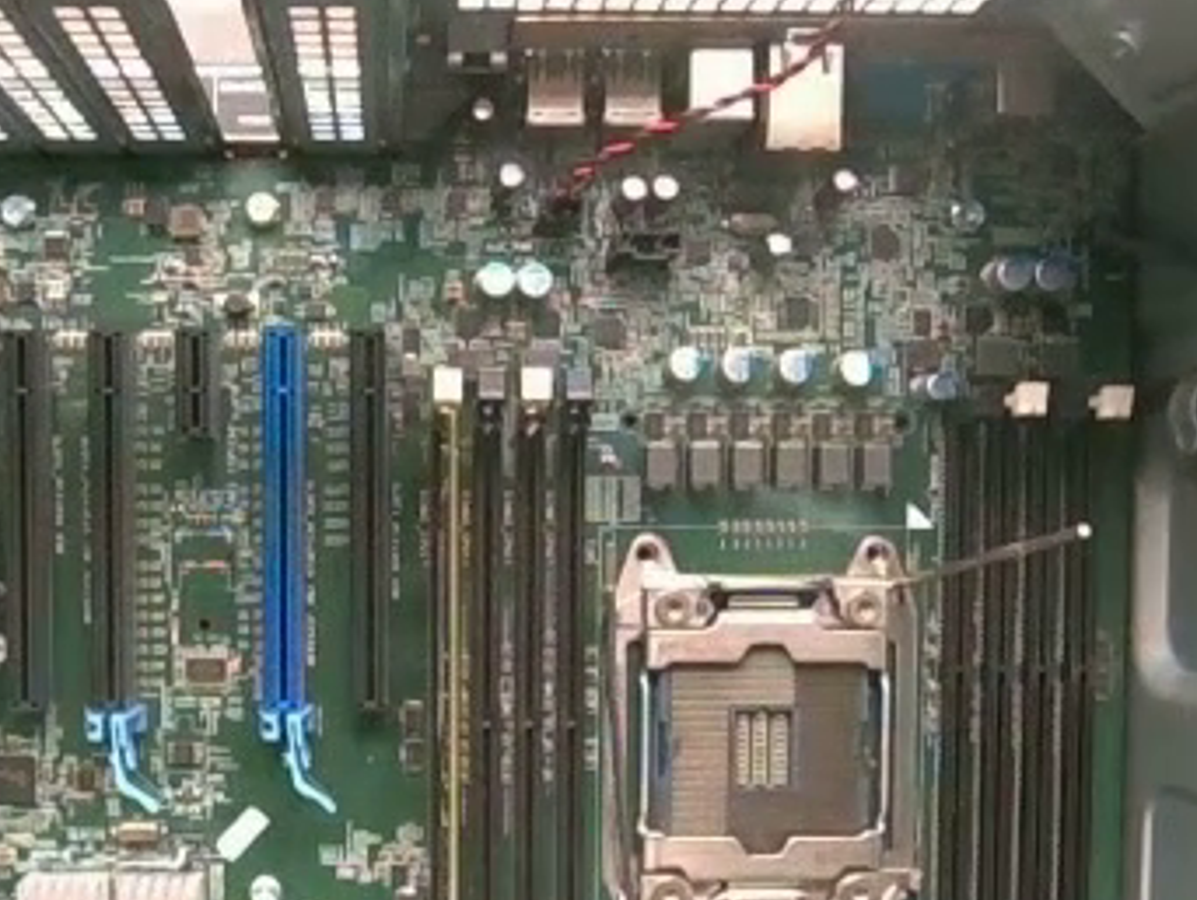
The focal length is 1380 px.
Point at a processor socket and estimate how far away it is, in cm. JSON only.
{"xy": [757, 691], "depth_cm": 33.4}
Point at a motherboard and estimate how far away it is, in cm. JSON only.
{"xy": [477, 632], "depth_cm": 33.2}
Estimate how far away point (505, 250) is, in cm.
33.2
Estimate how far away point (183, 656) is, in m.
0.33
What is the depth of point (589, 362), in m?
0.33
